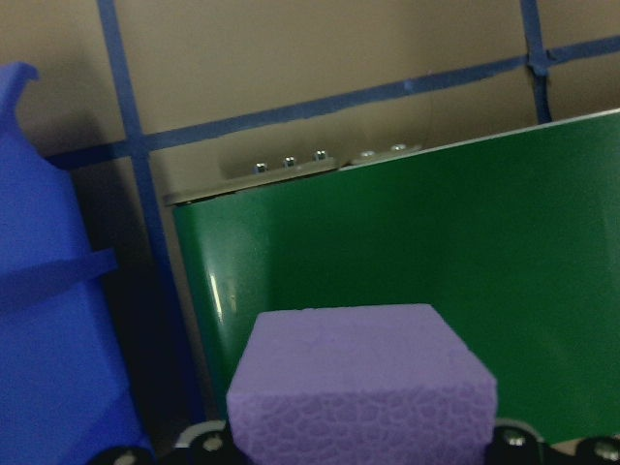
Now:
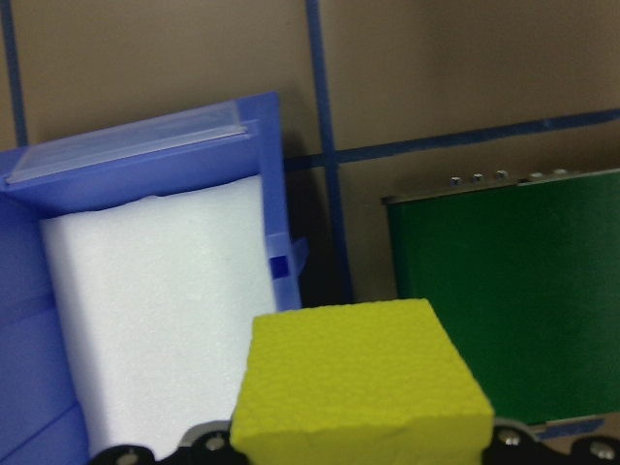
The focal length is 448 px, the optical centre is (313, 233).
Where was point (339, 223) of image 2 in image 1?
[156, 227]
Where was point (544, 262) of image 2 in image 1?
[382, 269]
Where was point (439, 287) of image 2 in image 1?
[245, 312]
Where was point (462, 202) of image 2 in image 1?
[265, 197]
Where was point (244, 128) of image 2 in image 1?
out of view
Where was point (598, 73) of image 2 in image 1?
[468, 16]
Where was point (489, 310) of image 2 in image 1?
hidden
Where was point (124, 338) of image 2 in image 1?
out of view
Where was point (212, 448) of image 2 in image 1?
on the gripper
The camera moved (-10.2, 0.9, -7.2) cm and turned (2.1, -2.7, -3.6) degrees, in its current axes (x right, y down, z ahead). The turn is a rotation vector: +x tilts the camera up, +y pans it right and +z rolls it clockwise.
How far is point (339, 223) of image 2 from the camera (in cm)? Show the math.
In image 1: (156, 227)
Lens distortion: small
Corrected for the turn = (156, 227) rotated by (-2.1, 2.7, 3.6) degrees = (180, 234)
Disparity in x = 180 - 339 = -159 px
Pixels from centre = 180 - 313 = -133 px
Depth = (focal length × move right - pixels from centre × move ahead) / disparity = (448 × (-10.2) - (-133) × (-7.2)) / (-159) = (-4569.6 - 957.6) / (-159) = -5527.2 / (-159) = 34.8 cm
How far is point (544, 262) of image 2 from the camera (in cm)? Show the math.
In image 1: (382, 269)
Lens distortion: small
Corrected for the turn = (382, 269) rotated by (-2.1, 2.7, 3.6) degrees = (401, 291)
Disparity in x = 401 - 544 = -143 px
Pixels from centre = 401 - 313 = 88 px
Depth = (focal length × move right - pixels from centre × move ahead) / disparity = (448 × (-10.2) - 88 × (-7.2)) / (-143) = (-4569.6 - (-633.6)) / (-143) = -3936 / (-143) = 27.5 cm
